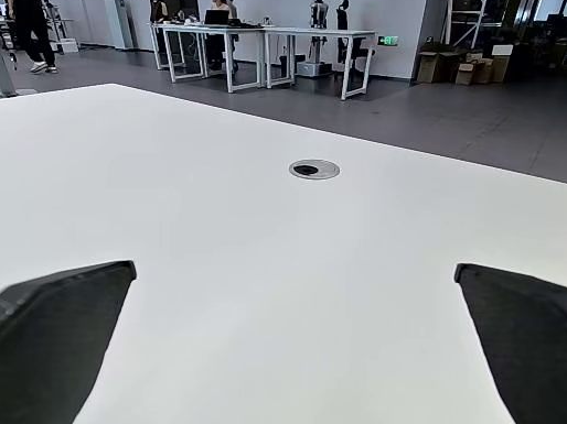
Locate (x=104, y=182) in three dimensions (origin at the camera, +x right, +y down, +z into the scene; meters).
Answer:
(-0.187, -0.030, 0.365)

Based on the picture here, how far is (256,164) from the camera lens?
0.411m

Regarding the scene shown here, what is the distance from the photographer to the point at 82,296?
76 millimetres

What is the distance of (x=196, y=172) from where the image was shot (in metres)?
0.390

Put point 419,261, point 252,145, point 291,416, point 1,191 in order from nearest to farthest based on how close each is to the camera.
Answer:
point 291,416, point 419,261, point 1,191, point 252,145

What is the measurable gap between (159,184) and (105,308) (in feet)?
0.959

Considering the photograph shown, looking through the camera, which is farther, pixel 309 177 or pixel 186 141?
pixel 186 141

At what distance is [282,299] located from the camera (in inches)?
8.12

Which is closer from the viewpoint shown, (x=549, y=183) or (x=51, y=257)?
(x=51, y=257)

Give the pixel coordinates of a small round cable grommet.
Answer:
(312, 169)

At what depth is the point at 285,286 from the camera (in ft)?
0.708

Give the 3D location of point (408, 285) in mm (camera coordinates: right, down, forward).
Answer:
(83, 49, 216)

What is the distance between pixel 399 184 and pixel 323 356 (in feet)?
0.794

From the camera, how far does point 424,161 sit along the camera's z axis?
0.417 m

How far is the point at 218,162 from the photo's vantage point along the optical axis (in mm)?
415

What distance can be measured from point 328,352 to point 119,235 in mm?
197

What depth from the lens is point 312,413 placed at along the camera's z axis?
14.0 centimetres

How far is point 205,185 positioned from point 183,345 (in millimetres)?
209
